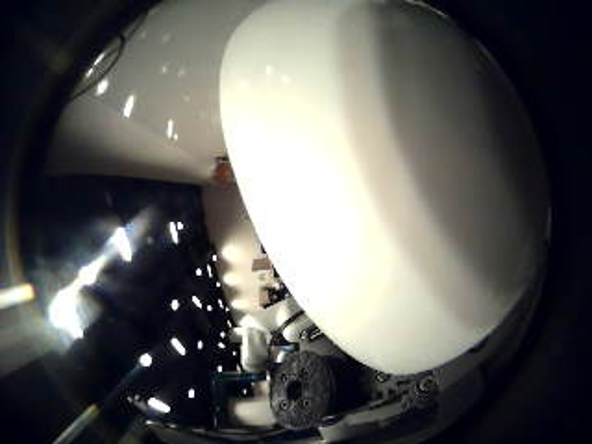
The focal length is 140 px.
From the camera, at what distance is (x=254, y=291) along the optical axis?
5882 millimetres

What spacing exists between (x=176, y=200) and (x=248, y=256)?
369.3cm

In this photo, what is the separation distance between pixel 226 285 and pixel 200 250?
6.997 ft

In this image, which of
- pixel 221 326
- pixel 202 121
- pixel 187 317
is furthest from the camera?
pixel 221 326

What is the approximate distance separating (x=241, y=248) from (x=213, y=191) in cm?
288.9

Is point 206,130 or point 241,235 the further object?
point 241,235

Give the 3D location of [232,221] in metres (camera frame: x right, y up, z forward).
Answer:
(-2.787, -0.112, 5.885)

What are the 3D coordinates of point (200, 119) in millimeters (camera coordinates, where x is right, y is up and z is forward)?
(-963, 1015, 1048)

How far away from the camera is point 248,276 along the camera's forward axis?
5.898 m

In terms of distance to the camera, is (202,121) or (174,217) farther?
(174,217)

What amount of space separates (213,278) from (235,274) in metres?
1.021

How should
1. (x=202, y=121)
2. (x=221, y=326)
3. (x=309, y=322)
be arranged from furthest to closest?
(x=221, y=326) → (x=202, y=121) → (x=309, y=322)

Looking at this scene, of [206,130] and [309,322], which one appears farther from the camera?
[206,130]

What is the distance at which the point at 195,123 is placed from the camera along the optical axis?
3.550 feet

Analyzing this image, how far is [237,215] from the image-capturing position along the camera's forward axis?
5.927 m

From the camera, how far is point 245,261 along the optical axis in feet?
19.427

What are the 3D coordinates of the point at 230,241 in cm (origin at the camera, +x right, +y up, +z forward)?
(-288.4, -102.2, 585.4)

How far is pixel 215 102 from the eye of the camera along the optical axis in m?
0.877

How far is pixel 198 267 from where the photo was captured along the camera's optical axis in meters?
4.490

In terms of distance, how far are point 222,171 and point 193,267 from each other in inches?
160.31

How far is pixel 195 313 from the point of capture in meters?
3.488

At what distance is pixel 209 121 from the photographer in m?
1.124

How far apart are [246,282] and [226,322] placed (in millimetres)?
2406
